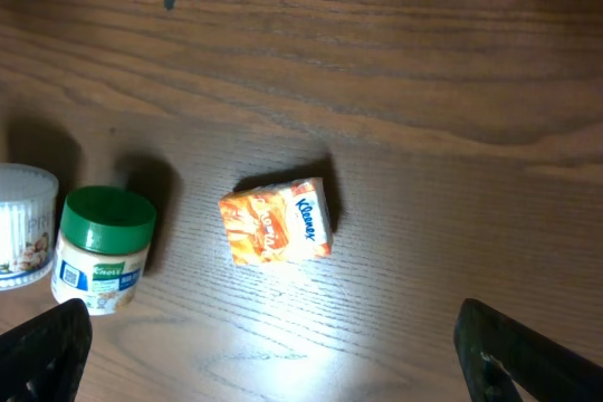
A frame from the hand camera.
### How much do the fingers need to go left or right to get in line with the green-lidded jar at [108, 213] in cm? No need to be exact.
12 to the left

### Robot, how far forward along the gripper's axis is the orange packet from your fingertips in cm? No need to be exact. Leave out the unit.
15

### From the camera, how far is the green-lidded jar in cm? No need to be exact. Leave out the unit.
26

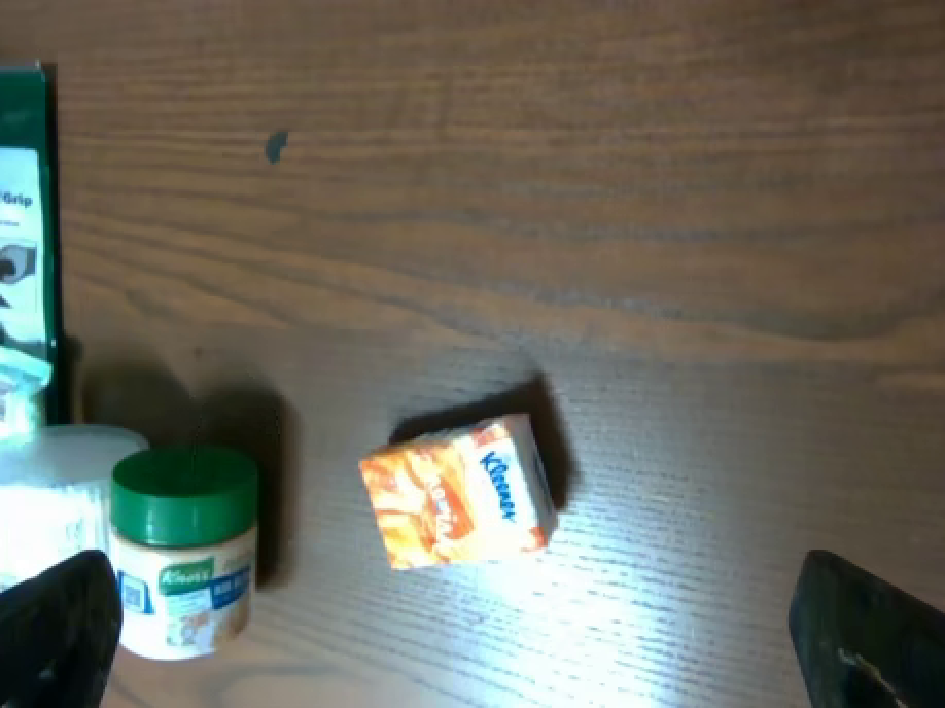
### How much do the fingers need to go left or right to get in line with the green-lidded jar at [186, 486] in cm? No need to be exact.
12 to the left

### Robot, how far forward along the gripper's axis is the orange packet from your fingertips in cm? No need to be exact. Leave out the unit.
15

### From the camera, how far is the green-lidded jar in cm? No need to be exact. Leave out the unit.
30

